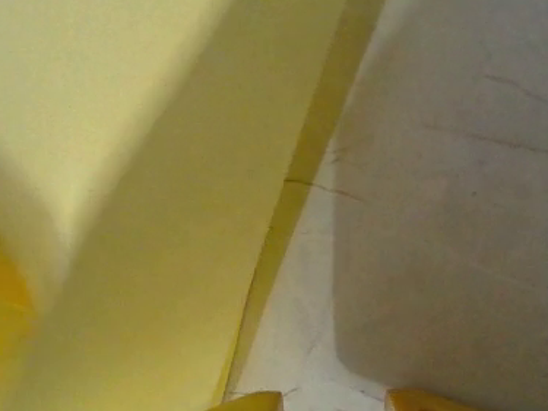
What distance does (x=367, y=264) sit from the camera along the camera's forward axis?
0.276 feet

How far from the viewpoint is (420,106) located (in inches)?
2.61

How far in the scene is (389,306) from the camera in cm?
8.4

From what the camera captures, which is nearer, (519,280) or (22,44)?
(519,280)

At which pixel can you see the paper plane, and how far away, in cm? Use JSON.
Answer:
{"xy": [84, 72], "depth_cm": 11.9}

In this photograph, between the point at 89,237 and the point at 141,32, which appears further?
the point at 89,237

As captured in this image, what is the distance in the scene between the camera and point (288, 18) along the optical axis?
74mm

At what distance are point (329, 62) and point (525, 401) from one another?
0.169 ft

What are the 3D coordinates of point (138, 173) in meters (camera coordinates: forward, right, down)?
(0.119, -0.027, -0.006)

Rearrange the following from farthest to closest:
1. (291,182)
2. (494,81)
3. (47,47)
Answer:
(47,47)
(291,182)
(494,81)

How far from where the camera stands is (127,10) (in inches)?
3.87

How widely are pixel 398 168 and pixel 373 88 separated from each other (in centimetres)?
1.1

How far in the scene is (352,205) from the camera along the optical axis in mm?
81

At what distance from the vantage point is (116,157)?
12.3 cm

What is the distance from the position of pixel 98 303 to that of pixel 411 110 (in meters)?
0.093

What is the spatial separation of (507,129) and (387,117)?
0.016m

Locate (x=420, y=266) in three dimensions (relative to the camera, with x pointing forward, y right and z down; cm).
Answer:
(7.7, 2.0, 0.8)

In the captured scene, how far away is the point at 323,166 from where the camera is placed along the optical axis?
0.270 feet
